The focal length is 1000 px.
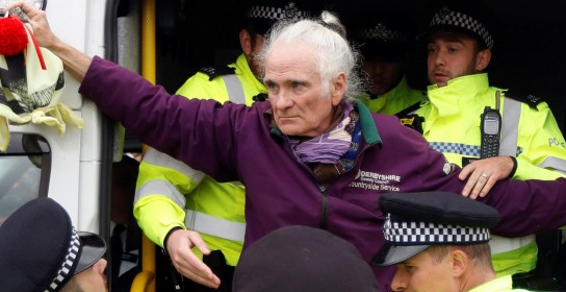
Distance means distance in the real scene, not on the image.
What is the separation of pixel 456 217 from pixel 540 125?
1315 millimetres

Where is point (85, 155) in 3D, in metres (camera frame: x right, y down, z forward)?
(-0.55, 0.03, 2.82)

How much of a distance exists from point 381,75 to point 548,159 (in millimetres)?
925

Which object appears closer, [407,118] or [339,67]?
[339,67]

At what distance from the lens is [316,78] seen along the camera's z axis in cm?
296

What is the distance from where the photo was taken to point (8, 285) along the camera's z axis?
2208mm

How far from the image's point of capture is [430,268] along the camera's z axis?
88.1 inches

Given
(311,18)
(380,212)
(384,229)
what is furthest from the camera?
(311,18)

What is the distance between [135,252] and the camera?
3699 millimetres

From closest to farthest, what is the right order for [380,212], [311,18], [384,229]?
[384,229], [380,212], [311,18]

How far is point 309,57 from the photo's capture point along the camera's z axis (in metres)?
2.95

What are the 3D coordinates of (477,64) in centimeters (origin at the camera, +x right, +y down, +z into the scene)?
(72, -30, 368)

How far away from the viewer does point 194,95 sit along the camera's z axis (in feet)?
11.0

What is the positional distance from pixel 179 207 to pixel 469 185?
896 millimetres

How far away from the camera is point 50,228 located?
2336mm

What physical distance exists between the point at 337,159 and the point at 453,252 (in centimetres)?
73

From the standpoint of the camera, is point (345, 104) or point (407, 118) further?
point (407, 118)

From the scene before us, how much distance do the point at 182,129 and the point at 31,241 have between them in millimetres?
782

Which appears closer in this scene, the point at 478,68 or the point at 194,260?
the point at 194,260

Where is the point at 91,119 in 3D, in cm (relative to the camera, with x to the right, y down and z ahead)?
(-55, -8, 287)

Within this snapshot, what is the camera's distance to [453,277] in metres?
2.21

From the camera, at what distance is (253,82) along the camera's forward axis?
3478mm

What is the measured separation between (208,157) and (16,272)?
0.90 meters
